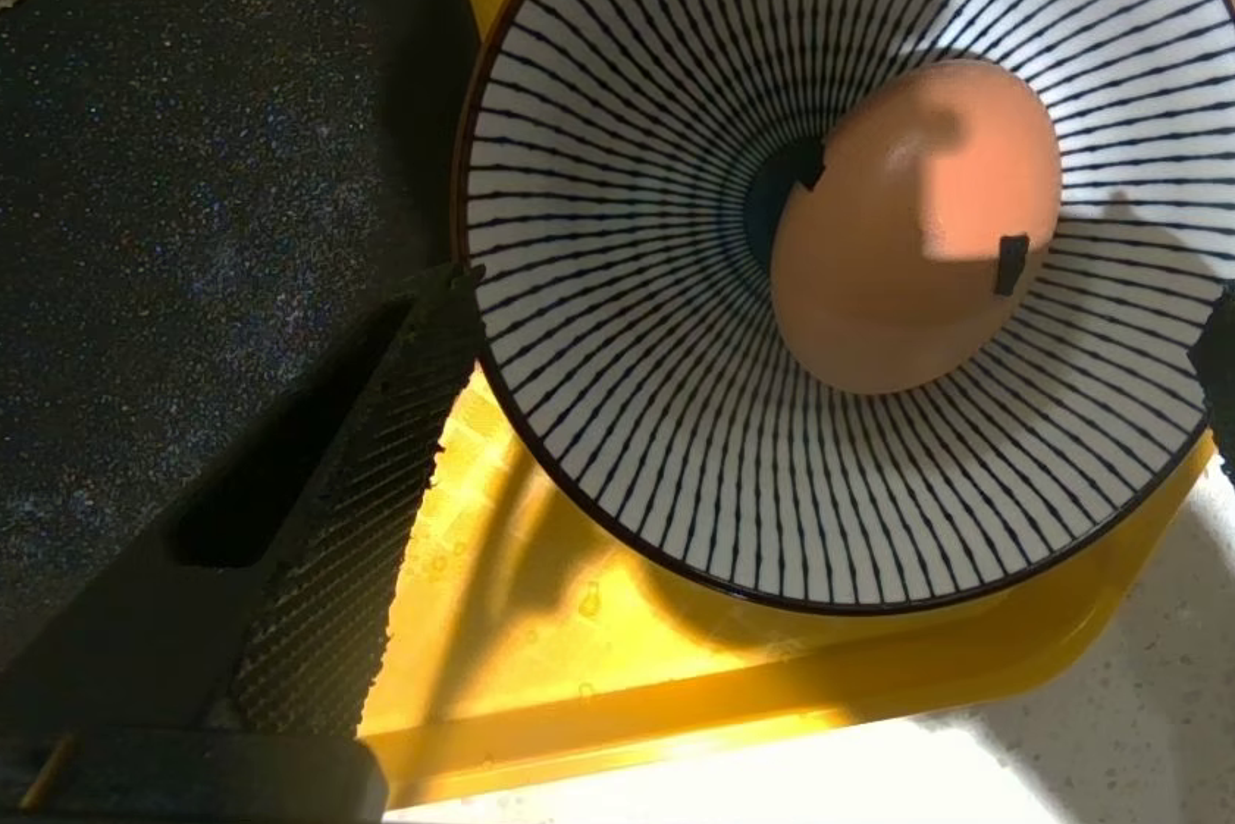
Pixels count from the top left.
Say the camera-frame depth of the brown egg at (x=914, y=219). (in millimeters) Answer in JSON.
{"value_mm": 144}
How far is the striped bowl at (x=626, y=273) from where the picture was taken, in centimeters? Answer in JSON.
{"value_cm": 15.9}
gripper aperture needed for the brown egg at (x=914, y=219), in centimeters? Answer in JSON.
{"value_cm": 3.7}
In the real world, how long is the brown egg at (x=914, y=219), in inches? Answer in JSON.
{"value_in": 2.3}
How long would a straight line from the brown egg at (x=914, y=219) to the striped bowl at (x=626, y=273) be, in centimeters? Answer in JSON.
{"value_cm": 4.9}
